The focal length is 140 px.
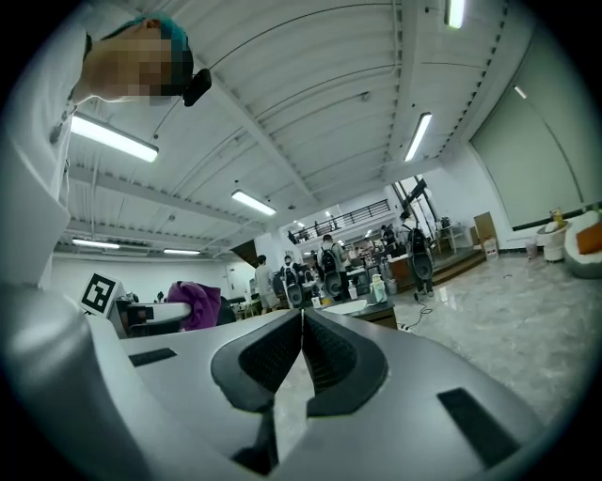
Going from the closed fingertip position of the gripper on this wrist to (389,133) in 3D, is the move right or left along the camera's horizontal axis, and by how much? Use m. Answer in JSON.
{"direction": "right", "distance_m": 1.556}

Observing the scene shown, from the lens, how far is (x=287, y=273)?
10.161 ft

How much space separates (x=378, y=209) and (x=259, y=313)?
4985mm

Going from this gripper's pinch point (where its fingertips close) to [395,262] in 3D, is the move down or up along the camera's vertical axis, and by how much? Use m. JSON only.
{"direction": "down", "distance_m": 0.445}

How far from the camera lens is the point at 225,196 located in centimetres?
254.5

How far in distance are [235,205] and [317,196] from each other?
6.741 ft

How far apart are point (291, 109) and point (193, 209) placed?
7.912 feet

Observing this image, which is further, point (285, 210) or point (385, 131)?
point (285, 210)

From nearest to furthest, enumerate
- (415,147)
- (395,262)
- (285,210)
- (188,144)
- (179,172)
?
(188,144) < (179,172) < (415,147) < (395,262) < (285,210)

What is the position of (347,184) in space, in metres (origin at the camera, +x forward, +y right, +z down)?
(3.442, 1.177, -1.443)

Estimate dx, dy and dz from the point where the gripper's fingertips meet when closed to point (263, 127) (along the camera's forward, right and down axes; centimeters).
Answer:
(134.7, -46.1, -145.0)

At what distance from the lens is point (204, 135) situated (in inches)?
49.79

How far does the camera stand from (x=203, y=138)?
129.0 cm

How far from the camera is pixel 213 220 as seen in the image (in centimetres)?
326.7

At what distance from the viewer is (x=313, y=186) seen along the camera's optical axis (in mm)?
3148

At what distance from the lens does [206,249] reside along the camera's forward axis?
14.117 feet

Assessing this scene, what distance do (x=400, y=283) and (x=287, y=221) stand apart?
11.105 ft

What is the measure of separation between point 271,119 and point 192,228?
11.080ft

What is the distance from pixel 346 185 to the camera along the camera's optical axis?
3481 mm

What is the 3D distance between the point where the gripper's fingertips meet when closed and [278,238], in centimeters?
419.0

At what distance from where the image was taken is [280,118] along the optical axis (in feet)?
4.589

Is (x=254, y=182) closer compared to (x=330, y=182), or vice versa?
(x=254, y=182)

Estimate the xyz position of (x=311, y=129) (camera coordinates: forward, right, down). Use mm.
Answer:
(1655, 136, -1524)

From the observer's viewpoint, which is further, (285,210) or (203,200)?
(285,210)

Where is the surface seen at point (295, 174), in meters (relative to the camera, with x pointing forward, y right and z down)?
(2.305, -0.103, -1.134)

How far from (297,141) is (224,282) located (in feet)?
17.140

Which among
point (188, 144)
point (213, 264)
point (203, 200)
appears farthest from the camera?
point (213, 264)
